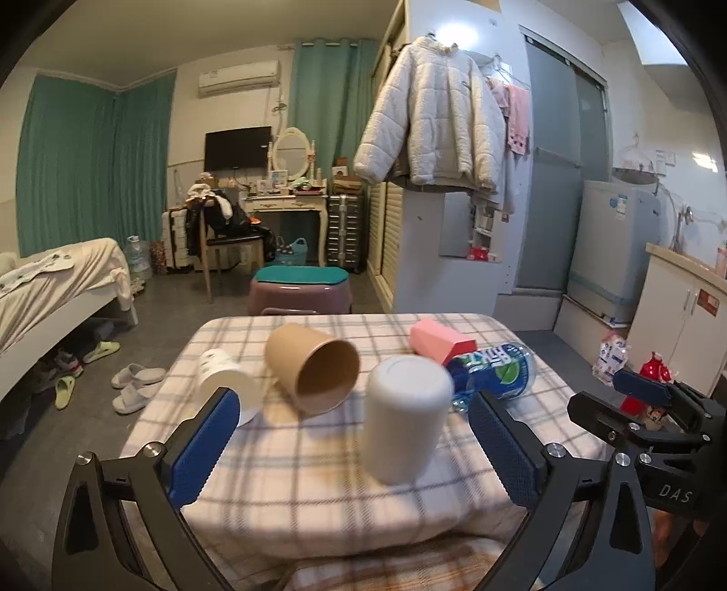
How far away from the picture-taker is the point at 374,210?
2.256 metres

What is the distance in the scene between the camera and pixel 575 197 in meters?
1.246

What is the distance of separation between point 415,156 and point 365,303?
3.803 ft

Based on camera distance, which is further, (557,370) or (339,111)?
(339,111)

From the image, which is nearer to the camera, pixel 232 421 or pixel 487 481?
pixel 232 421

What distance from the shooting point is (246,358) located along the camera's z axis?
386 millimetres

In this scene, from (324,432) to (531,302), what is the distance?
1705 millimetres

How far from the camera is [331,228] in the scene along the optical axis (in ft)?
7.733

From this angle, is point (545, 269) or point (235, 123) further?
point (235, 123)

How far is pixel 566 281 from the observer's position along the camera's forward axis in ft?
4.855

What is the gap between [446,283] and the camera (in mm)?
1393

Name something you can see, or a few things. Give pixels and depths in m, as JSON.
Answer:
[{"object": "table", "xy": [318, 491], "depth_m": 0.205}]

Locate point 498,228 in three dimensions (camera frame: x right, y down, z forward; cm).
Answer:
(82.4, -47.0, 138.3)

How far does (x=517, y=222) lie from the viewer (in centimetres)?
130.8

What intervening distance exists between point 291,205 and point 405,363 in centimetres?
229.0

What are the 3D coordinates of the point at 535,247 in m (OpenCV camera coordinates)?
(1.104, -0.385, 1.394)

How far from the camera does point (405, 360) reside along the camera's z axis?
0.219 meters

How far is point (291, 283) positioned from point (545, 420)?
74.4cm
